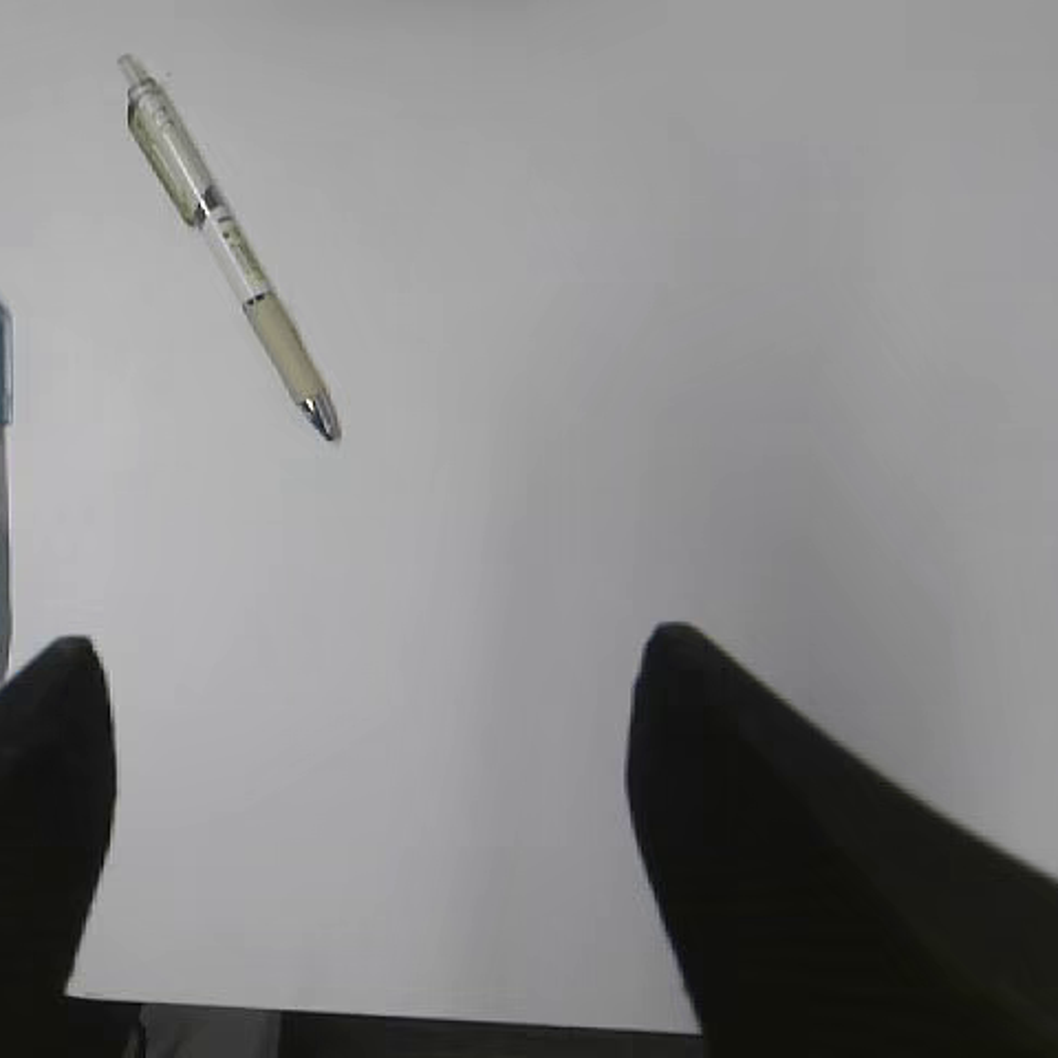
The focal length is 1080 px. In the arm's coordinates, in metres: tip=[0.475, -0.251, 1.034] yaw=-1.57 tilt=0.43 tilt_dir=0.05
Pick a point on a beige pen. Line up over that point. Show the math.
Beige pen: pixel (153, 120)
Spot straight below the gripper: (380, 566)
Offset right in the image ≈ -0.075 m
Offset up in the image ≈ 0.149 m
Image right, in the arm's axes = (cos(yaw), sin(yaw)) = (cos(-1.57), sin(-1.57)) = (0.001, -1.000)
Image up, in the arm's axes = (-sin(yaw), cos(yaw)) = (1.000, 0.001)
Move = offset right * image right + offset up * image up = -0.075 * (0.001, -1.000) + 0.149 * (1.000, 0.001) = (0.149, 0.075) m
Goal = tip + move = (0.475, -0.251) + (0.149, 0.075) = (0.624, -0.176) m
Distance to move = sqrt(0.149^2 + 0.075^2) = 0.167 m
Lined up before the move (within 0.02 m)? 0.167 >= 0.02, so no
